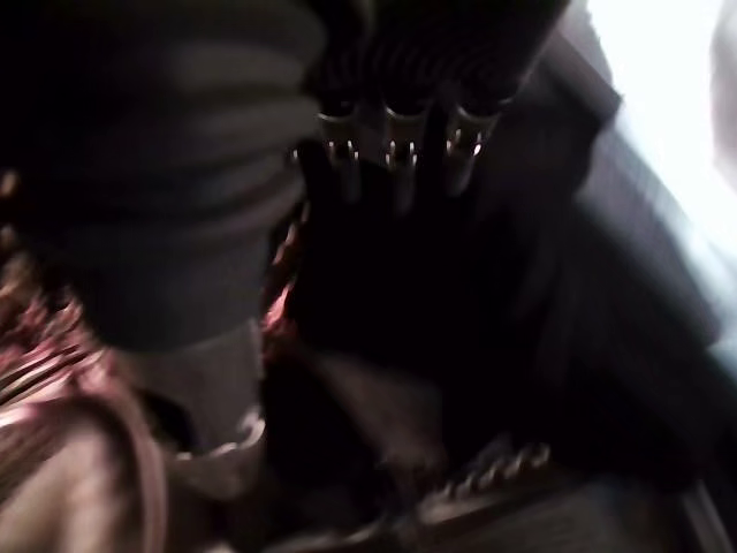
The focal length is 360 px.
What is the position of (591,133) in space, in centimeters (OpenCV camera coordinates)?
(8.9, -6.0, 13.5)

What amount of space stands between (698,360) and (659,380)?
0.015m

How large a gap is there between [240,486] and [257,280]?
6.7cm

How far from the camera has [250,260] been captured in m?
0.071

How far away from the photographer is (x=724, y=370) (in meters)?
0.126

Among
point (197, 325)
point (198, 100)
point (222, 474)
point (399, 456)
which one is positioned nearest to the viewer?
point (198, 100)

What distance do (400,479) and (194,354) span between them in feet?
0.336

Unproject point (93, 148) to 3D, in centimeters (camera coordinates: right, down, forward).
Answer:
(-3.4, -1.9, 4.8)

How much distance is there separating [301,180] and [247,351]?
42mm

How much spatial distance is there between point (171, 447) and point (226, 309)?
0.148 feet

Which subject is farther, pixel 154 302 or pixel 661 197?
pixel 661 197

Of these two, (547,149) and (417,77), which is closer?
(417,77)

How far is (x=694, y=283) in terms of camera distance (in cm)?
13.0

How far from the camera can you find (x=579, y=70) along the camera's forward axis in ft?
0.432

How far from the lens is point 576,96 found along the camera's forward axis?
0.133 meters

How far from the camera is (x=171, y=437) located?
91 mm

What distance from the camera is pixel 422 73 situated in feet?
0.216

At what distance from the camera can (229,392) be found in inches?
3.47

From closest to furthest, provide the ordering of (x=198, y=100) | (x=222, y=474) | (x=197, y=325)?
(x=198, y=100), (x=197, y=325), (x=222, y=474)

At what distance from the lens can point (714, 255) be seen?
0.131 meters

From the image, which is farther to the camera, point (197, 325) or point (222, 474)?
point (222, 474)

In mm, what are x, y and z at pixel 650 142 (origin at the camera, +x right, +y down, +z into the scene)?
(111, -57, 135)

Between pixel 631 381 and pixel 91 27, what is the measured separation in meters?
0.173
